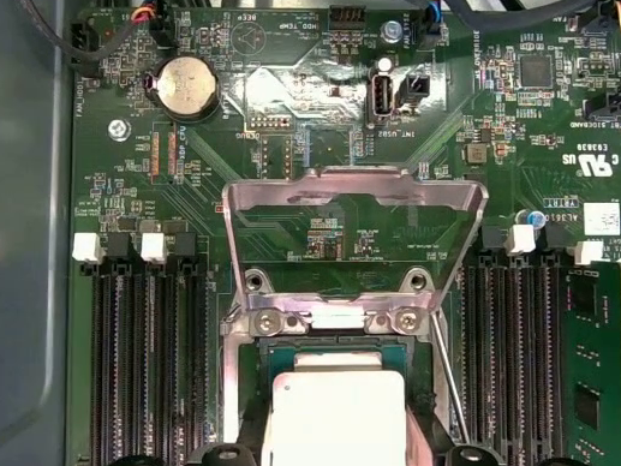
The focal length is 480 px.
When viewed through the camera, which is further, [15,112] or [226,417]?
[226,417]

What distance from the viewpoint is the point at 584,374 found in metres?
0.15

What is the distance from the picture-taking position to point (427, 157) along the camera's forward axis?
0.546 ft

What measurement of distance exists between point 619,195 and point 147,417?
0.18m

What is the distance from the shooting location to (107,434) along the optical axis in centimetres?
15.9

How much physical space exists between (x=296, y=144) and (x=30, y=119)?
0.273 ft

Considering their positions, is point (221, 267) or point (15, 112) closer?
point (15, 112)

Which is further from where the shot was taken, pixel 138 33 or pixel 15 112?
pixel 138 33

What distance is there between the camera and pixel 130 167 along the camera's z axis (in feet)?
0.54

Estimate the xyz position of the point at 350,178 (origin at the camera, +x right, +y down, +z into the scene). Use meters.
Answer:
(0.009, -0.012, 0.108)

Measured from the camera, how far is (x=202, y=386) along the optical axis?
0.16 m

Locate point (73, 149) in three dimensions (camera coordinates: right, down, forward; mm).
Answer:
(-81, -29, 162)

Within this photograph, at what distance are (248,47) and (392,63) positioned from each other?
5.1 centimetres

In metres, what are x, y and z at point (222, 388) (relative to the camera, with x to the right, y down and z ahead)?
(-0.029, 0.052, 0.161)

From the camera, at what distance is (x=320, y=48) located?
166 millimetres

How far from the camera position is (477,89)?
0.550 feet

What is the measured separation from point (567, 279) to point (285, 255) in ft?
0.31

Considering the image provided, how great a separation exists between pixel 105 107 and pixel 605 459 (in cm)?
19.4

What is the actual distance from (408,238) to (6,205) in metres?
0.12

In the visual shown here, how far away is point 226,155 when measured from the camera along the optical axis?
16.4 centimetres

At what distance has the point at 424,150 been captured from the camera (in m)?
0.17
